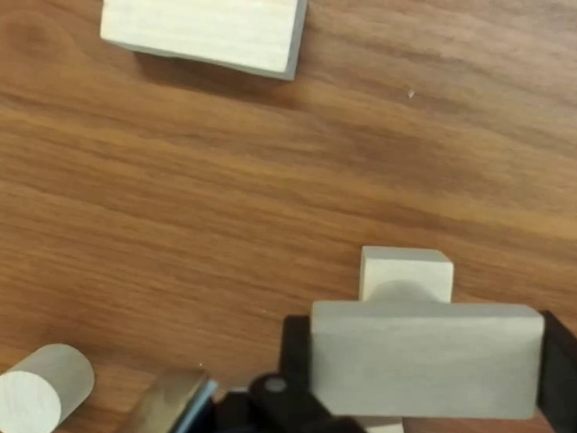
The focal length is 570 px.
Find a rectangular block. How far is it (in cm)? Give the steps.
Position in the image: (426, 365)
Edges: (425, 418), (428, 302)
Span in the image = sqrt((428 - 425)^2 + (418 - 302)^2) = 116 px
True span: about 3.4 cm
Distance from the camera = focal length * true span / span in the image = 570 * 3.4 / 116 = 16.7 cm
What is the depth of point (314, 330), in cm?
16.4
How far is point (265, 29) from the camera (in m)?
0.18
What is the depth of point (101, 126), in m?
0.23
